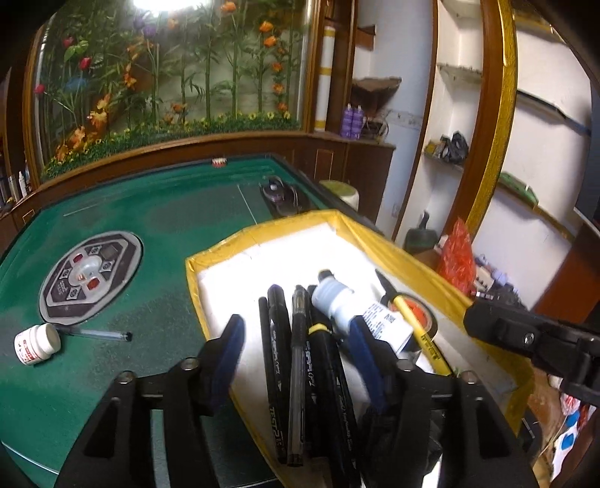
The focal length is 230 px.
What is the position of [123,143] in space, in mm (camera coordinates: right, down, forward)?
(-962, -640, 887)

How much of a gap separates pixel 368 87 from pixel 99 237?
1516 mm

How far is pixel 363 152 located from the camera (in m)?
1.293

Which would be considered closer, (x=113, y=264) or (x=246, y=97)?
(x=113, y=264)

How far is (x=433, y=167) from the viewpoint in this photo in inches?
39.93

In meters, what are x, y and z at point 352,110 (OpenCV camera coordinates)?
(0.339, -0.895, 1.154)

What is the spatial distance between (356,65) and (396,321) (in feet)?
5.984

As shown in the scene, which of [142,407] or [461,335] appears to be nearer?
[142,407]

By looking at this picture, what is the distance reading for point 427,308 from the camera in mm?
191

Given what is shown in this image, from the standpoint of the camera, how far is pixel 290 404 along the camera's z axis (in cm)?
11.3

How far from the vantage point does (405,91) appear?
1.098m

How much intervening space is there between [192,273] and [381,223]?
1.677 meters

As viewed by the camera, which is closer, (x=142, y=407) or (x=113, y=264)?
(x=142, y=407)

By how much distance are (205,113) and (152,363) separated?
132.1 cm

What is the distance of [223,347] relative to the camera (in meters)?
0.088

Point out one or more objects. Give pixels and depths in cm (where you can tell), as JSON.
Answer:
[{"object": "tray", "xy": [379, 240], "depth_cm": 23.4}, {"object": "black pens", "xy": [296, 360], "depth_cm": 14.2}, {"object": "small white jar", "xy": [36, 344]}, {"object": "white bottle", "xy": [359, 315]}, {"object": "green tabletop", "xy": [149, 240], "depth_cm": 28.0}]

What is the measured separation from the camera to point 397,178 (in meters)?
1.423

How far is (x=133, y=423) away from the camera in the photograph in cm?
4.2
